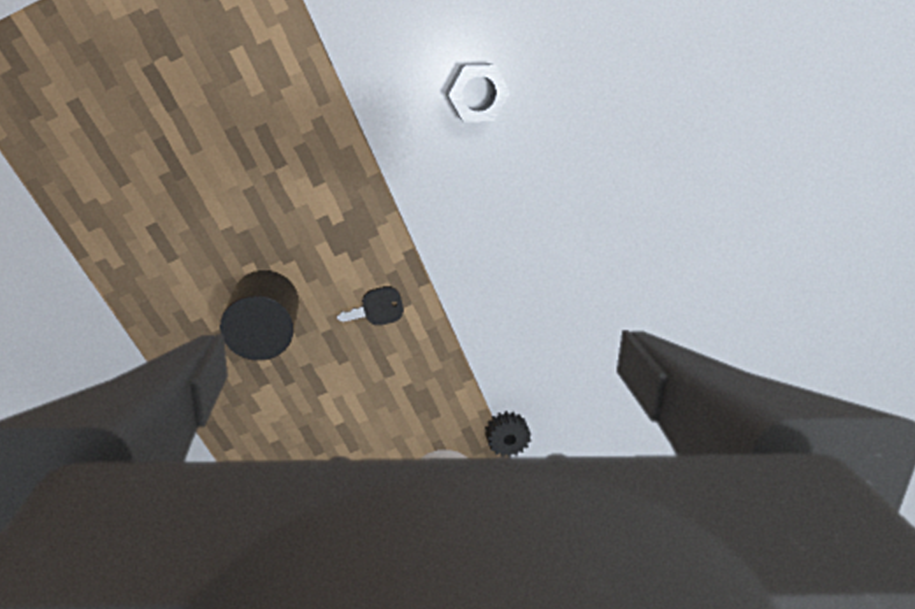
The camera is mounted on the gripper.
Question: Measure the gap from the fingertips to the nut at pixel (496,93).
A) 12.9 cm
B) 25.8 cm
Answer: B)

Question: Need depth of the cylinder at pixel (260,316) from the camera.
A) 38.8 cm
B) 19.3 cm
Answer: A)

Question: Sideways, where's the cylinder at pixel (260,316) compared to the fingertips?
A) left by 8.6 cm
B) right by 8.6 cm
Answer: A)

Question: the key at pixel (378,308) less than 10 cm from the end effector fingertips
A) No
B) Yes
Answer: A)

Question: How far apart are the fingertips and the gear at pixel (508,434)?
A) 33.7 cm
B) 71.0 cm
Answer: A)

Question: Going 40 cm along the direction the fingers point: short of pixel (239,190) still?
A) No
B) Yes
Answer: A)

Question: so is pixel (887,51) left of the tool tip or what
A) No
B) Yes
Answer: A)

